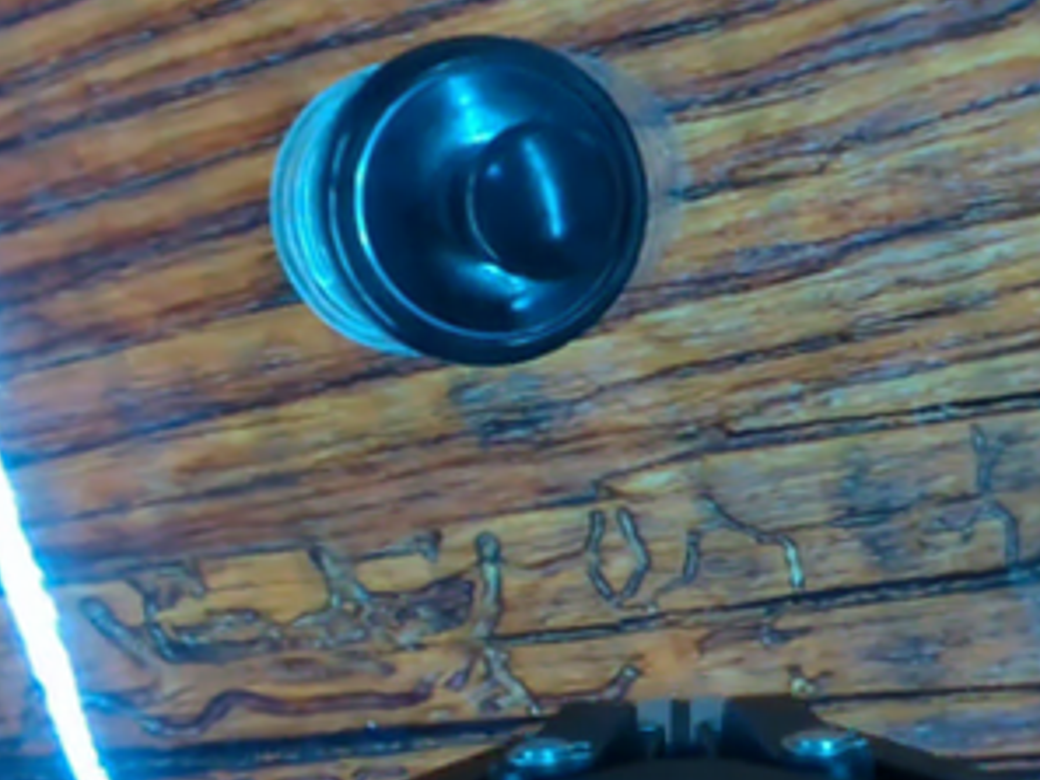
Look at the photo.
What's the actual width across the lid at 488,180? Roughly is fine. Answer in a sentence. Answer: To grasp the lid at 488,180, the gripper must open about 6 cm.
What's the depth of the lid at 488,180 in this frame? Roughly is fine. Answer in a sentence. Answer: Relative to the camera, the lid at 488,180 sits at a depth of 27 cm.
